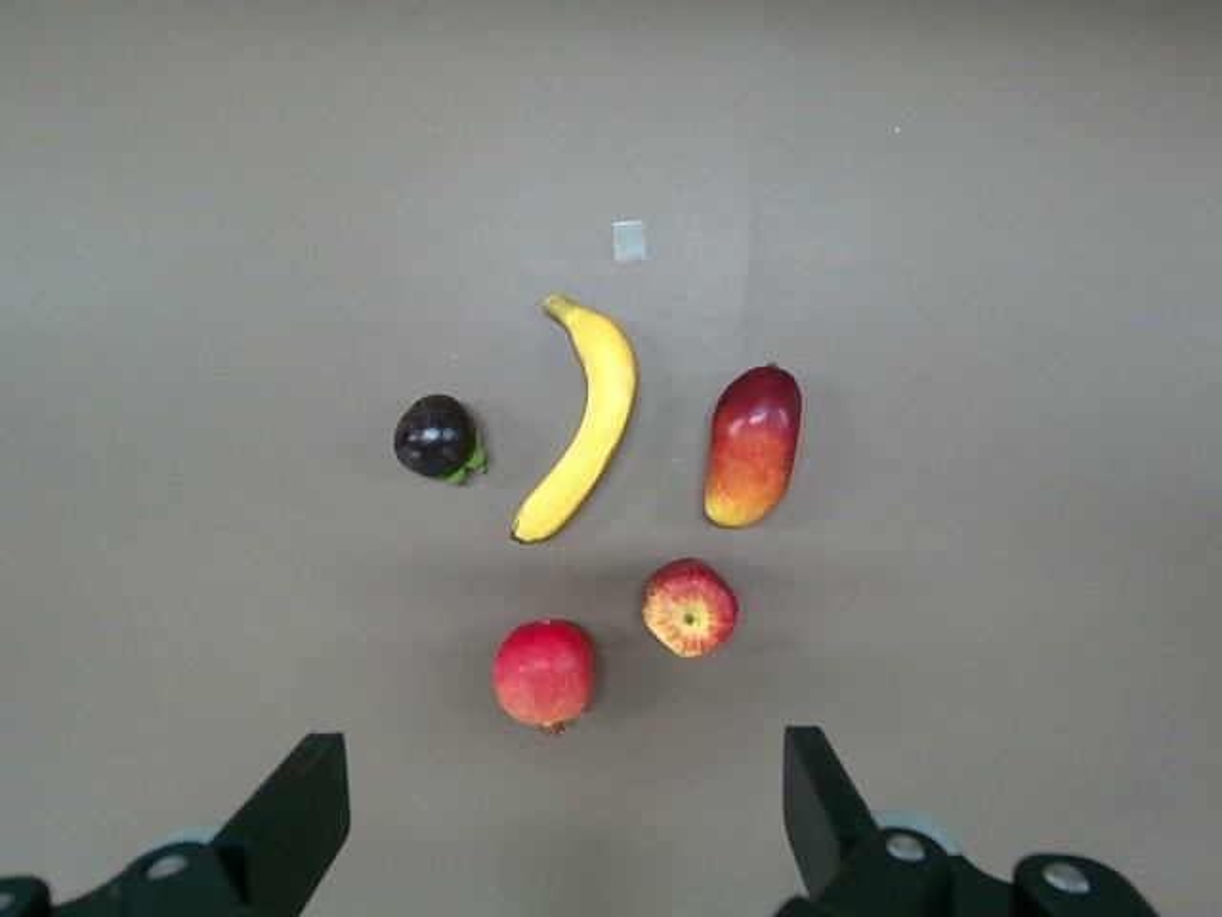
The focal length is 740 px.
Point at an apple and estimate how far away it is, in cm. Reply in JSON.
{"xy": [688, 608], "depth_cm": 53.3}
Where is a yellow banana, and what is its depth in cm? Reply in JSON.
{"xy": [590, 423], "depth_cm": 54.8}
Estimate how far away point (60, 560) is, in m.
0.62
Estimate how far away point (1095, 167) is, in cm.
54.1
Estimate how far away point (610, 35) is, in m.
0.55
